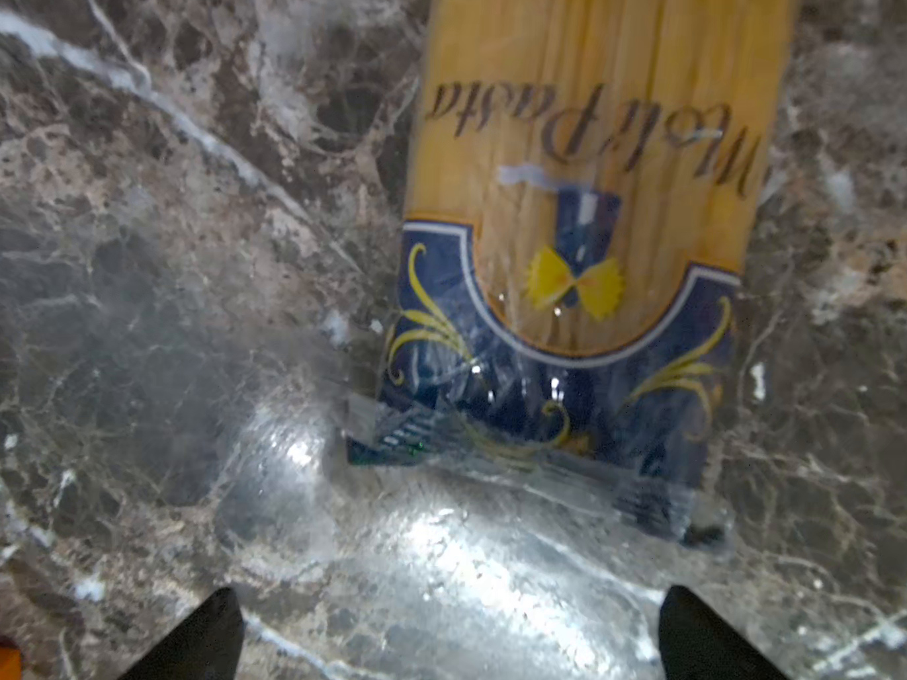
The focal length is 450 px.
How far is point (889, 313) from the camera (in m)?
0.117
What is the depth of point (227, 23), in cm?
11.0
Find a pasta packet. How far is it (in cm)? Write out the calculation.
Location: (598, 98)
Opposite edges: (408, 192), (744, 256)
Size in the image = sqrt((744 - 408)^2 + (256 - 192)^2) = 342 px
True size ≈ 6.3 cm
Distance from the camera = focal length * true size / size in the image = 450 * 6.3 / 342 = 8.3 cm
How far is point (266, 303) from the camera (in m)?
0.119
